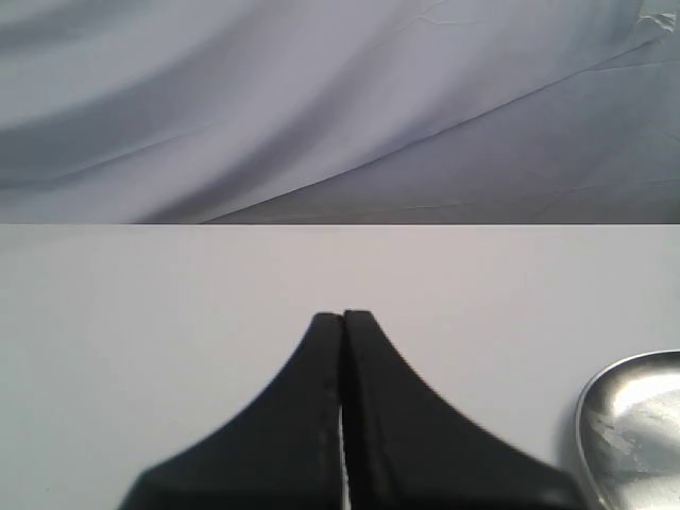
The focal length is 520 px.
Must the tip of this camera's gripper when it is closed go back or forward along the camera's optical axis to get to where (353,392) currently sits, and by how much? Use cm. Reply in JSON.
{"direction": "back", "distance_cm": 2.8}

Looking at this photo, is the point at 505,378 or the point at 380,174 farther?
the point at 380,174

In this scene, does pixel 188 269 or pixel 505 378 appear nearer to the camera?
pixel 505 378

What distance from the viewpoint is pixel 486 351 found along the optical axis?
1.506 ft

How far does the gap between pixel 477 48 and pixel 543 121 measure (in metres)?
0.210

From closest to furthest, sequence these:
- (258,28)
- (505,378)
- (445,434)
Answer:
(445,434)
(505,378)
(258,28)

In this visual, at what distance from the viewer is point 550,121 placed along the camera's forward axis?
1.086 metres

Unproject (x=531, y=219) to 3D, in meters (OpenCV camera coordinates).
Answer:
(0.432, -0.027, 1.172)

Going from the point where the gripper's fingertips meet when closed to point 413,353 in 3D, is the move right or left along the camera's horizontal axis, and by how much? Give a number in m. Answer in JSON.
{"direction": "right", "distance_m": 0.065}

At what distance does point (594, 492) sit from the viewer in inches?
12.53

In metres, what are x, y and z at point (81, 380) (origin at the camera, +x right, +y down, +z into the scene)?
(-0.214, 0.125, 0.440)

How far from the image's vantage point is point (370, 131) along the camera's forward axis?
3.556 ft

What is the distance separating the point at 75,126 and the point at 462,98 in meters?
0.787

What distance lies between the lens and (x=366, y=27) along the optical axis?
995mm

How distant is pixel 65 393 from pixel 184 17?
0.768 m

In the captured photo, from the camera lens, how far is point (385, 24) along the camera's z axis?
3.265 ft

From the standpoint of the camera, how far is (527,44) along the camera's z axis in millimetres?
1021

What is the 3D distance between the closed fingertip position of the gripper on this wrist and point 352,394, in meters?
0.026

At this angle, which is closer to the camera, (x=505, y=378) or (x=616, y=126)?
(x=505, y=378)

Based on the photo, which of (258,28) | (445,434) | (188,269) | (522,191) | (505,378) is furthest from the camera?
(522,191)

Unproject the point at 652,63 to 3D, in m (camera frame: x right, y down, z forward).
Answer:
(0.618, -0.330, 1.037)

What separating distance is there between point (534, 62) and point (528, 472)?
3.621 ft

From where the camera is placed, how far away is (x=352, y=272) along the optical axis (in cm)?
59.4

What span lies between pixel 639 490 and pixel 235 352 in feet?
1.039

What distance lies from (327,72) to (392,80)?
12.9 cm

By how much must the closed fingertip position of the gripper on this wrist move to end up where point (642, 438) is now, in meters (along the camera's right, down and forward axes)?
(0.207, 0.110, 0.244)

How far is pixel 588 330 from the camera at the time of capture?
0.482 m
